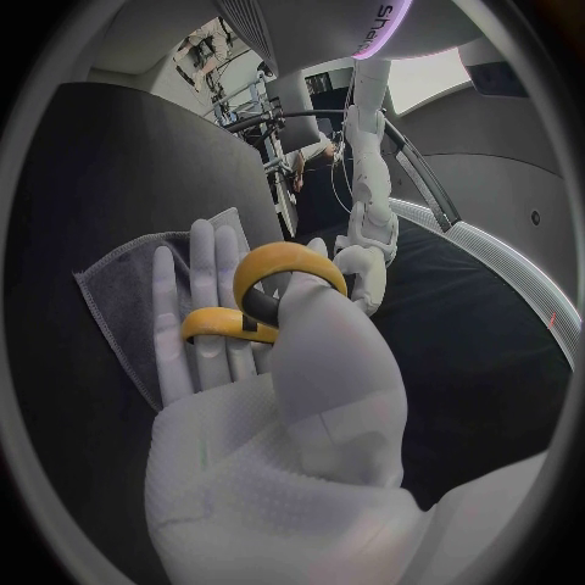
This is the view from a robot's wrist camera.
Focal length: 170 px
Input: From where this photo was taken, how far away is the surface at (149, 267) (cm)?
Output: 12.3
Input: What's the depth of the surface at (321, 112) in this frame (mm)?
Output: 588
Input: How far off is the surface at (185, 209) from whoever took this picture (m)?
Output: 0.187
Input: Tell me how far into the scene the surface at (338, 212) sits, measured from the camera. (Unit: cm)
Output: 234.7
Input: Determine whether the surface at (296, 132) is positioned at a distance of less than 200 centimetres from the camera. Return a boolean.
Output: true
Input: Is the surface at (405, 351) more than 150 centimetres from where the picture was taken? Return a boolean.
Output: false
